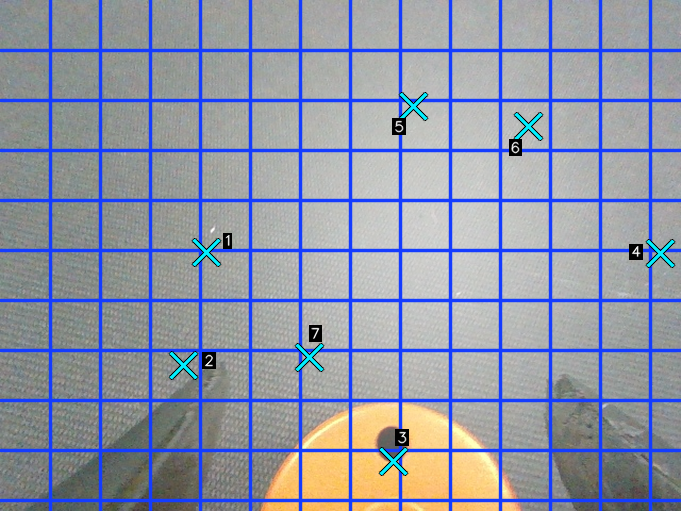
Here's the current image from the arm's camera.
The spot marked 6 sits 0.203 m from the camera.
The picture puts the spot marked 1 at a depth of 0.166 m.
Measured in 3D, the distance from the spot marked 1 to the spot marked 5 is 0.119 m.
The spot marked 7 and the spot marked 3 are 0.075 m apart.
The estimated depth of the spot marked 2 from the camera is 0.148 m.
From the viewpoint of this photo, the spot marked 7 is 0.151 m away.
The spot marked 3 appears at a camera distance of 0.080 m.
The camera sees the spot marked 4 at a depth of 0.175 m.
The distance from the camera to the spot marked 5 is 0.205 m.
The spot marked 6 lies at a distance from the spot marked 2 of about 0.184 m.
